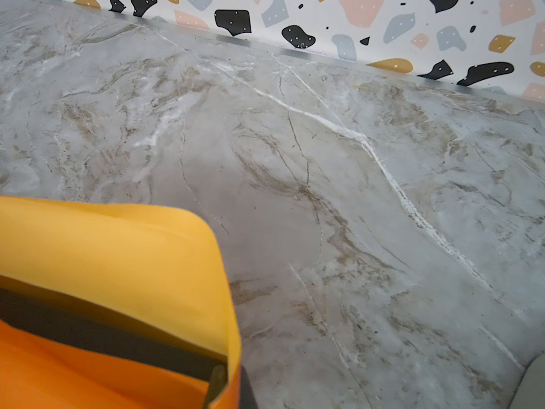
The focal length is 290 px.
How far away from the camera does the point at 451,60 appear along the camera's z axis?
17.22 inches

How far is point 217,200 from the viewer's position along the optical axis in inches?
11.56

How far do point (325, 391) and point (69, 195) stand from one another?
0.939ft

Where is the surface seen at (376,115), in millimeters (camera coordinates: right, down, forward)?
(120, -98, 379)

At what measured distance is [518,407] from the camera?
0.765ft

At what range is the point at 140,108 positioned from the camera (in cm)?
34.2

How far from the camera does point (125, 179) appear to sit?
11.45 inches

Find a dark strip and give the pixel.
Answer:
(87, 331)

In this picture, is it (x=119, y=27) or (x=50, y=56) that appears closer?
(x=50, y=56)

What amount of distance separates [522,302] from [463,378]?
0.292 feet

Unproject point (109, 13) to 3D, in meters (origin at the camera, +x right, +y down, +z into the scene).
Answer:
(-0.263, -0.286, 0.446)

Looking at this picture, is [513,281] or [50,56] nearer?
[513,281]

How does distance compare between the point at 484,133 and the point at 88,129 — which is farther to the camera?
the point at 484,133

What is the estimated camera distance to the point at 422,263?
11.33 inches

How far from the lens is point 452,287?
11.02 inches

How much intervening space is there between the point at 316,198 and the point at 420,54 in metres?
0.27

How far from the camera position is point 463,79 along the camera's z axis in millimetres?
451
